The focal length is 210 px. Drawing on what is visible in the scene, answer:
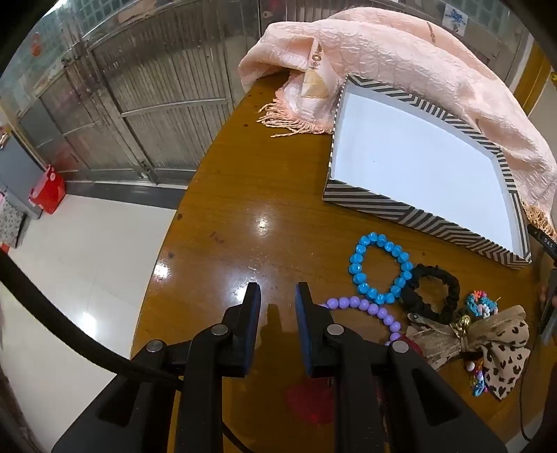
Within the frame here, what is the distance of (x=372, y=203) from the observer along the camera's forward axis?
17.6 centimetres

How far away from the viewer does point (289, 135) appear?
245 millimetres

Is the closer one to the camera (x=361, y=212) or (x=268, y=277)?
(x=268, y=277)

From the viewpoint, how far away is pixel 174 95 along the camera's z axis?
0.640 m

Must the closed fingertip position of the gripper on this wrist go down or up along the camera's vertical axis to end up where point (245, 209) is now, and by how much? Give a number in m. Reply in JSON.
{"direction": "up", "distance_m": 0.058}

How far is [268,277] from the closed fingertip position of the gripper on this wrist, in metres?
0.046

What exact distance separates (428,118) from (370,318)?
0.329 m

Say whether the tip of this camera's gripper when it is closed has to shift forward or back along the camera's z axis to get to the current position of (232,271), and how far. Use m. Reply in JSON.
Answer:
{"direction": "forward", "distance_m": 0.047}

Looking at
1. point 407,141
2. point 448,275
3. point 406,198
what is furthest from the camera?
point 407,141

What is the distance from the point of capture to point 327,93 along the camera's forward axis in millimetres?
229

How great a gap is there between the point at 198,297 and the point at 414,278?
0.189m

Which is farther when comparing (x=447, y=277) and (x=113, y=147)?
(x=113, y=147)

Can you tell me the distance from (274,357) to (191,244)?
0.124 meters

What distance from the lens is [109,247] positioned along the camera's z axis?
106.2 centimetres

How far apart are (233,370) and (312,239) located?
0.139m

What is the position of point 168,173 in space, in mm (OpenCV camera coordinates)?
(-664, -364, 1123)

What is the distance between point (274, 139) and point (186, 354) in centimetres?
24.1

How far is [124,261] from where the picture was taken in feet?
3.381

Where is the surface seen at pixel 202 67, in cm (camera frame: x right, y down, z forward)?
(-25.9, -56.2, 52.8)

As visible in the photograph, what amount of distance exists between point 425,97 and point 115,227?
160.7 cm

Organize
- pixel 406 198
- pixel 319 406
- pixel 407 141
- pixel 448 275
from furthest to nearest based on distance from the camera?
1. pixel 407 141
2. pixel 406 198
3. pixel 448 275
4. pixel 319 406

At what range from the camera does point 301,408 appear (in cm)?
12.1

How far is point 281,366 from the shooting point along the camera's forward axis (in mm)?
145

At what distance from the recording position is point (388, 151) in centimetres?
22.9

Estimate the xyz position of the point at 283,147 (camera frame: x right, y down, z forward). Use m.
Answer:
(0.005, -0.102, 0.237)

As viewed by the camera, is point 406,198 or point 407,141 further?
point 407,141

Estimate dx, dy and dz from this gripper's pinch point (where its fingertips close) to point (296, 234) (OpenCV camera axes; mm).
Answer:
(15, -34, 61)
